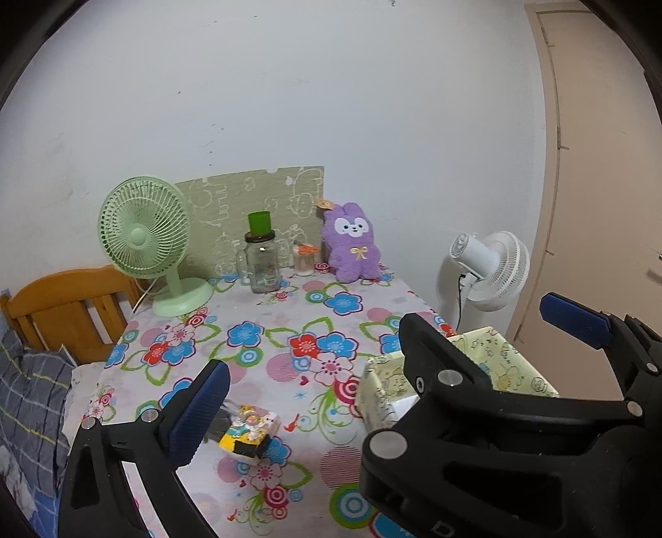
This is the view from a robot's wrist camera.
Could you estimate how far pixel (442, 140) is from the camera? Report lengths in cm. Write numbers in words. Sixty-seven centimetres.
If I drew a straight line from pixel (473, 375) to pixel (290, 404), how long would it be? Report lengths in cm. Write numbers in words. Thirty-one centimetres.
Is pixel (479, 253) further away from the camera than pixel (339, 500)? Yes.
